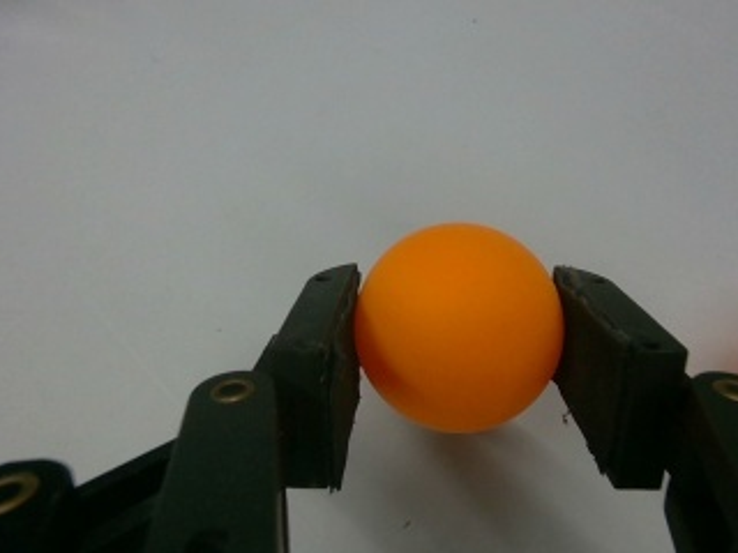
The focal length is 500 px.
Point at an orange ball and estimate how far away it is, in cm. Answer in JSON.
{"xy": [457, 316], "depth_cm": 7.6}
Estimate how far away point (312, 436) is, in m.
0.068
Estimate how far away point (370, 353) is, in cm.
8.4
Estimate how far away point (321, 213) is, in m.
0.165
